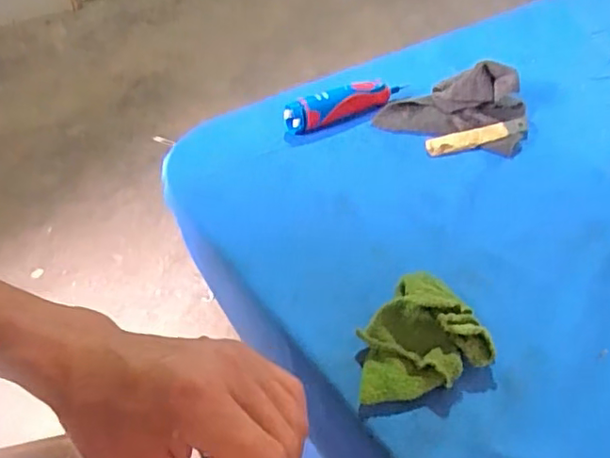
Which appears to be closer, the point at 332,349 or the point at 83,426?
the point at 83,426

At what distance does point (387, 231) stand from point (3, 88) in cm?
184.1

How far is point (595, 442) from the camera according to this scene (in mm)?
385

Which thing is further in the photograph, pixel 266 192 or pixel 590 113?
pixel 590 113

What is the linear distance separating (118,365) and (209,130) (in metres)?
0.390

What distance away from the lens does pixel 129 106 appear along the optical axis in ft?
6.308

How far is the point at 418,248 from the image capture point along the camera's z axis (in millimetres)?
502

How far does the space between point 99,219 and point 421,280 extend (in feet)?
3.739

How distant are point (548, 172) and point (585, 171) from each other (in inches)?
1.50

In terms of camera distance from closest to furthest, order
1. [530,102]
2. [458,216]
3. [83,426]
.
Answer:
[83,426]
[458,216]
[530,102]

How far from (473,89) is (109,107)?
4.536ft

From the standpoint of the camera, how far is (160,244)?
1368 millimetres

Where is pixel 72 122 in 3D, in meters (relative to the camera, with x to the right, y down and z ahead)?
(-0.709, -0.322, 1.780)

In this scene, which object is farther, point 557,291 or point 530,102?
point 530,102

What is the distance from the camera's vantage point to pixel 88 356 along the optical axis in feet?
0.944

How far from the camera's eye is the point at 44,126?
1784mm

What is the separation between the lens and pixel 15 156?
163.2cm

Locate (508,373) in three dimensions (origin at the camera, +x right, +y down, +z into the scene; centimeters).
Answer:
(14.8, 10.5, 42.4)

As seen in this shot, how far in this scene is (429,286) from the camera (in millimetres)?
424

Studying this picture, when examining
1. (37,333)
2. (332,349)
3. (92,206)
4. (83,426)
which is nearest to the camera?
(83,426)

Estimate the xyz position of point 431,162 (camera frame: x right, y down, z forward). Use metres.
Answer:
(0.128, -0.067, 0.591)

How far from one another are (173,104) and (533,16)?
4.681 ft

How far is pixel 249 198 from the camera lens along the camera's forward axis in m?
0.570
